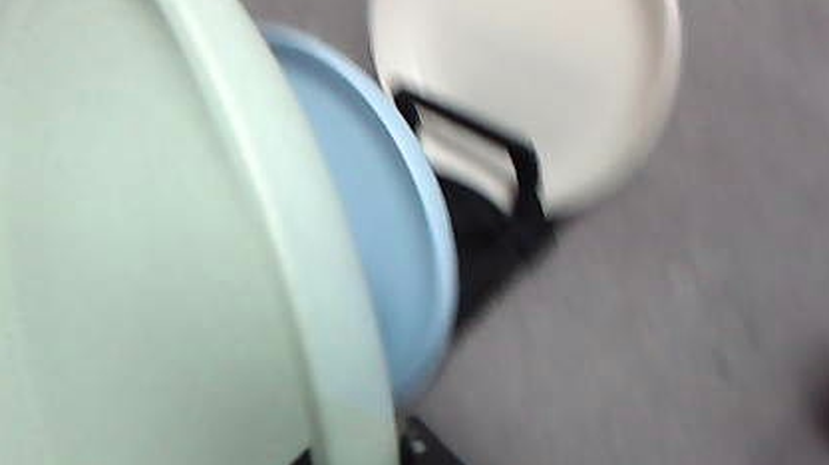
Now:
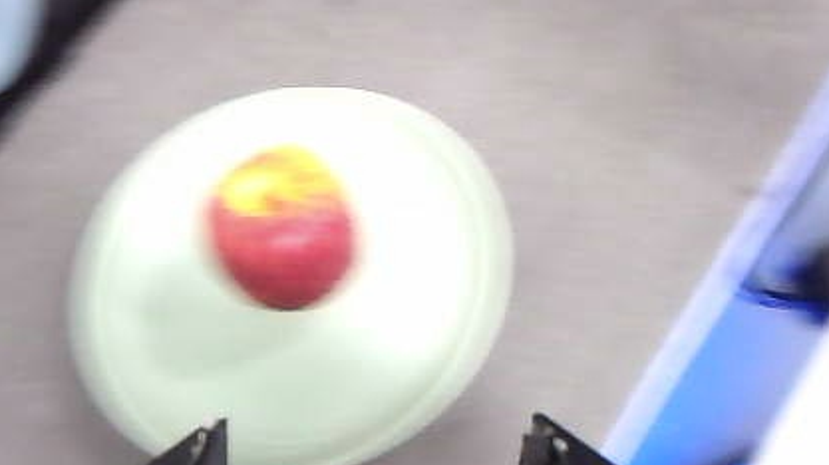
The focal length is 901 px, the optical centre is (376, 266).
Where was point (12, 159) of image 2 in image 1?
out of view
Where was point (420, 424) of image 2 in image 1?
out of view
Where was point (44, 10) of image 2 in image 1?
hidden
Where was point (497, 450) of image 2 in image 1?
out of view
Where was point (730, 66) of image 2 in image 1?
out of view
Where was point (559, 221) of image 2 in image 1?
out of view
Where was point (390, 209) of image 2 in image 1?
out of view
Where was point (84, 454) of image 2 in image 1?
out of view
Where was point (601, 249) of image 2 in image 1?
out of view
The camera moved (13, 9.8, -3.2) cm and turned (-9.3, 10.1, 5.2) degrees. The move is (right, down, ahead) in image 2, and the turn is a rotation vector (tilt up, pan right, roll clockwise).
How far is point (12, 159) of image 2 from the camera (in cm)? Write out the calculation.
Same point in image 1: out of view, so can't triangulate
Depth by eye ≈ 50.9 cm
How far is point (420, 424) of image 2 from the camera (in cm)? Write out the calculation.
Same point in image 1: out of view, so can't triangulate
Depth by eye ≈ 39.9 cm
